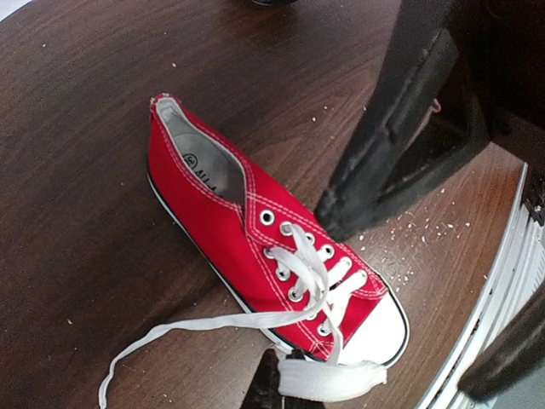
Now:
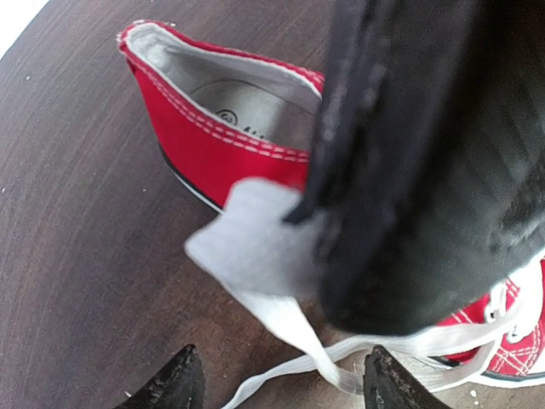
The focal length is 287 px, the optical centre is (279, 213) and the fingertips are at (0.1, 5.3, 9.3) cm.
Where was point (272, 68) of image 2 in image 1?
[221, 147]
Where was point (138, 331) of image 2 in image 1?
[91, 276]
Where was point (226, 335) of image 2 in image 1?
[152, 292]
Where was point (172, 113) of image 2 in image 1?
[165, 153]
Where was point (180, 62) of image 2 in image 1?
[176, 120]
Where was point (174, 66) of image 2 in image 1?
[172, 121]
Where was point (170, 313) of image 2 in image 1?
[118, 270]
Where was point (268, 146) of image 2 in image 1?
[206, 190]
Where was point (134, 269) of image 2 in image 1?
[100, 234]
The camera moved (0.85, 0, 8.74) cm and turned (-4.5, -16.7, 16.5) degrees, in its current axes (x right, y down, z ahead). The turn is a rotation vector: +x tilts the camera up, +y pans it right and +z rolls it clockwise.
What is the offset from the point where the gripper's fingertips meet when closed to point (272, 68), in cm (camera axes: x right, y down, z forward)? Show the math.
In image 1: (221, 147)
Lens distortion: too large to triangulate
Estimated depth ≈ 8.7 cm
Right of the camera ≈ -0.2 cm
Down from the camera ≈ -4.8 cm
From the fingertips = (right, down, depth) − fingertips = (-0.2, -4.8, 8.7) − (0.1, 5.3, 9.3) = (-0.3, -10.1, -0.6) cm
Between the fingers? no
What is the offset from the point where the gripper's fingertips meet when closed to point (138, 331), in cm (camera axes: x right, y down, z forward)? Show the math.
In image 1: (91, 276)
Lens distortion: too large to triangulate
Estimated depth ≈ 13.5 cm
Right of the camera ≈ -7.7 cm
Down from the camera ≈ 6.4 cm
From the fingertips = (right, down, depth) − fingertips = (-7.7, 6.4, 13.5) − (0.1, 5.3, 9.3) = (-7.8, 1.1, 4.2) cm
Between the fingers? no
